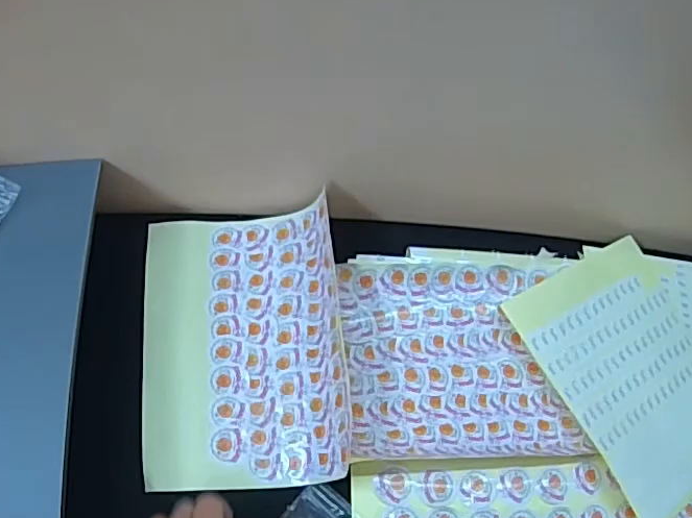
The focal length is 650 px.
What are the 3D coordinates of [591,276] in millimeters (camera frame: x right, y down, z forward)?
(202, 7, 507)

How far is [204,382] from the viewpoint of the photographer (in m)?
0.431

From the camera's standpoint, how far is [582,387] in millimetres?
455

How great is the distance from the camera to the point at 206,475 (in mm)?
399

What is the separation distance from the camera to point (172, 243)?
0.487 metres

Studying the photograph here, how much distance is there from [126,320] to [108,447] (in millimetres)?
96

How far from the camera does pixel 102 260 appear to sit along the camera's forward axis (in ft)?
1.392

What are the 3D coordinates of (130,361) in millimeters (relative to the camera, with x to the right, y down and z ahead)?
(-149, 67, 422)

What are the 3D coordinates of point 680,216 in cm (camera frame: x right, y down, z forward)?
(33.7, -5.8, 59.1)

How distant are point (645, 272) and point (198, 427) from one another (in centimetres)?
39.2

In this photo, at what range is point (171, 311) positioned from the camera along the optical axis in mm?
454

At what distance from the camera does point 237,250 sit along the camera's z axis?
49.3 centimetres

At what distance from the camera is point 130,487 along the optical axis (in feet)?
1.256

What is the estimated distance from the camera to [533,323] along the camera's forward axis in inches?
18.58
